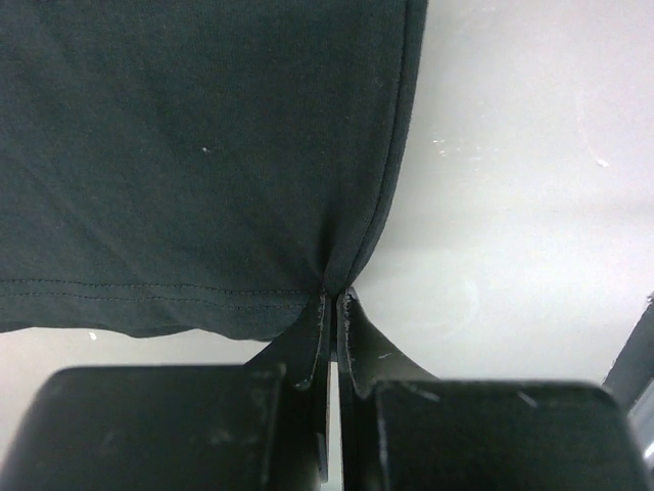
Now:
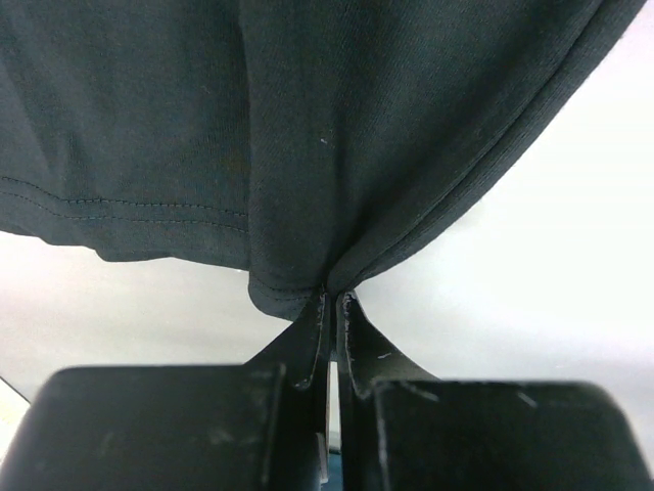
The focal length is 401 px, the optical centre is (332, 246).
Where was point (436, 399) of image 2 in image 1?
on the gripper
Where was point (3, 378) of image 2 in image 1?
out of view
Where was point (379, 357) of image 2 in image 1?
on the gripper
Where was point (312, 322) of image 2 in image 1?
on the gripper
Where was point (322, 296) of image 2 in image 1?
on the gripper
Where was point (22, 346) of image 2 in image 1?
out of view
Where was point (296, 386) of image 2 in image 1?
on the gripper
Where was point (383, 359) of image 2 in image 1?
on the gripper
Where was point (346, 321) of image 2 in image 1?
on the gripper
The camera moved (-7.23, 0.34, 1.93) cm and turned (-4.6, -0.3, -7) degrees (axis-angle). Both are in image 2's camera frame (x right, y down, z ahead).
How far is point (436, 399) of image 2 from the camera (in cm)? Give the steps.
In image 1: it moves with the camera, so can't triangulate
Estimated depth ≈ 3.2 cm
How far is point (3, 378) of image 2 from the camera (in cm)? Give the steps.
In image 1: out of view, so can't triangulate
Estimated depth ≈ 29.2 cm
